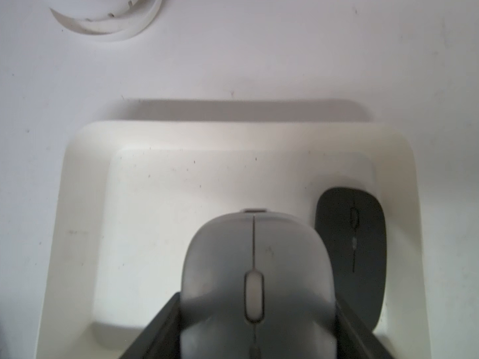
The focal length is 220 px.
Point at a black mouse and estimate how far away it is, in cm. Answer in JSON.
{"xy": [350, 216], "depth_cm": 17.9}
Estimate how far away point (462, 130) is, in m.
0.212
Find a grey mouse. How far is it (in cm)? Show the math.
Position in the image: (258, 299)
Edges: (180, 293), (334, 293)
Size in pixels = 334 - 180 = 154 px
Actual size ≈ 5.1 cm
Distance = focal length × actual size / size in pixels = 220 × 5.1 / 154 = 7.3 cm
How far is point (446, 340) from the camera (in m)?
0.185
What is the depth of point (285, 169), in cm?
20.5
